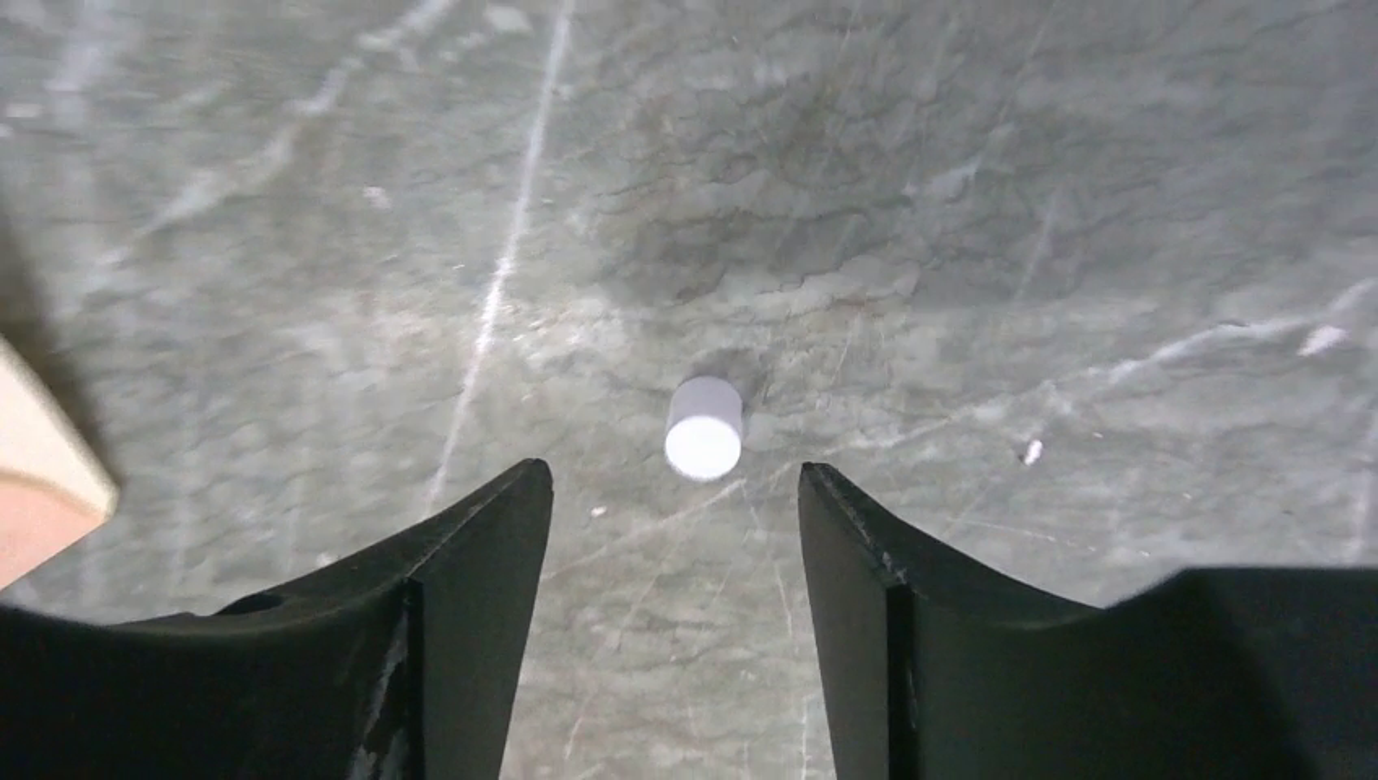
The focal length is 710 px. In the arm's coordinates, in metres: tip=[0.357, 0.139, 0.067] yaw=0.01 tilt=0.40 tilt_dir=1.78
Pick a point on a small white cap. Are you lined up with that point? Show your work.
Small white cap: pixel (704, 429)
Where the gripper would land: (694, 386)
Gap right in the image ≈ 0.004 m
Gap up in the image ≈ -0.007 m
Image right, in the arm's axes = (cos(yaw), sin(yaw)) = (cos(0.01), sin(0.01)) = (1.000, 0.010)
Image up, in the arm's axes = (-sin(yaw), cos(yaw)) = (-0.010, 1.000)
Move = gap right × image right + gap up × image up = 0.004 × (1.000, 0.010) + (-0.007) × (-0.010, 1.000) = (0.004, -0.007) m
New position = tip + move = (0.357, 0.139) + (0.004, -0.007) = (0.361, 0.132) m
Distance to move = √(0.004² + (-0.007)²) = 0.008 m
Lined up (within 0.02 m)? 0.008 < 0.02, so yes
